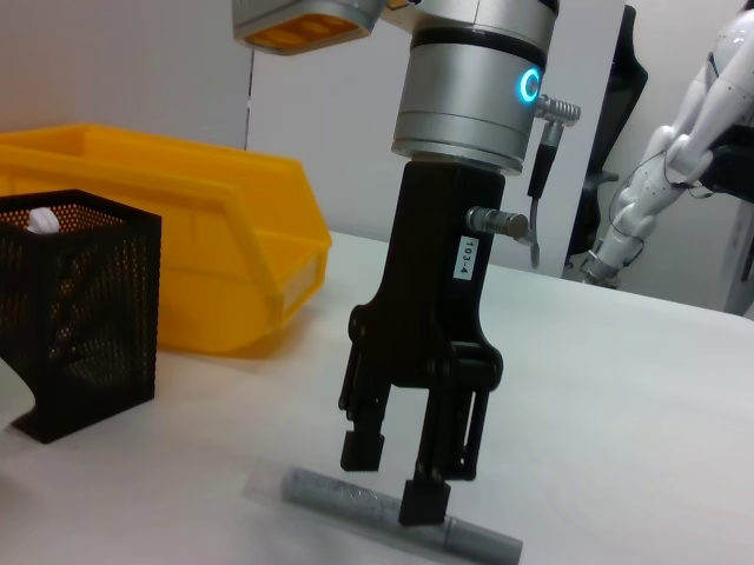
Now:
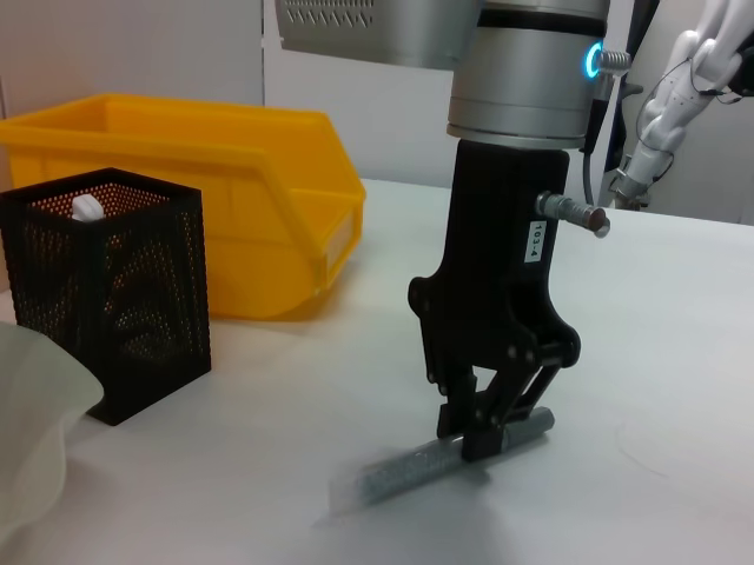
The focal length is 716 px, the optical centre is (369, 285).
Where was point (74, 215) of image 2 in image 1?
[30, 227]
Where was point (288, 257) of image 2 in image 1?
[245, 292]
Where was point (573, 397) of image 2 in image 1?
[512, 454]
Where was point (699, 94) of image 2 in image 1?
[671, 186]
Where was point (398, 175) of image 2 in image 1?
[370, 232]
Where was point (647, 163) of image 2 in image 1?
[618, 247]
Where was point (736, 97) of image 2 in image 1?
[707, 192]
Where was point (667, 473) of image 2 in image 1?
[597, 533]
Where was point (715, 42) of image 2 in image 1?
[689, 138]
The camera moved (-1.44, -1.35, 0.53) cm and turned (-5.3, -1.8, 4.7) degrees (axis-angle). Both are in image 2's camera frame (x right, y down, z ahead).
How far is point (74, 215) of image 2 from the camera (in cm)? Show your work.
Match in image 1: (30, 227)
Lens distortion: small
Without the rotation = (30, 227) rotated by (5.3, 1.8, -4.7) degrees = (48, 188)
Shift in y = 188 - 215 = -27 px
Pixels from centre = 188 - 285 = -97 px
Depth = (focal length * move down - pixels from centre * move ahead) / shift = (716 * (-1.35) - (-97) * 0.53) / (-27) = (-966.6 - (-51.41)) / (-27) = -915.19 / (-27) = 33.9 cm
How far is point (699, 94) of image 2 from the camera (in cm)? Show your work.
Match in image 1: (671, 186)
Lens distortion: small
Without the rotation = (671, 186) rotated by (5.3, 1.8, -4.7) degrees = (692, 89)
Shift in x = 692 - 699 = -7 px, too small to triangulate
Estimated depth ~ 174.1 cm
